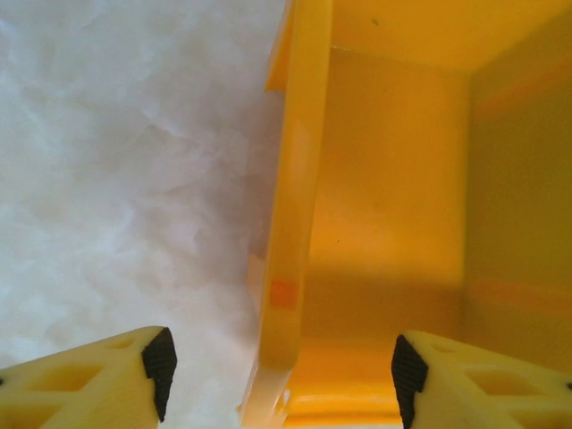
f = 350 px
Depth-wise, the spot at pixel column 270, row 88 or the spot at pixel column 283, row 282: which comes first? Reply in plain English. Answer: I'd say the spot at pixel column 283, row 282.
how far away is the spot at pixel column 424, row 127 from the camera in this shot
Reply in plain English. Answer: Close to 182 mm.
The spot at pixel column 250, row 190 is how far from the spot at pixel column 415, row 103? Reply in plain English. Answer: 97 mm
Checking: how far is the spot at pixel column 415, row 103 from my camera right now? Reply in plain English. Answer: About 182 mm from the camera.
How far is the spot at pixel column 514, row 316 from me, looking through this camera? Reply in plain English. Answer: It's 147 mm away.
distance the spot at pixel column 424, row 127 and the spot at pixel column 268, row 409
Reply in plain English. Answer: That's roughly 151 mm.
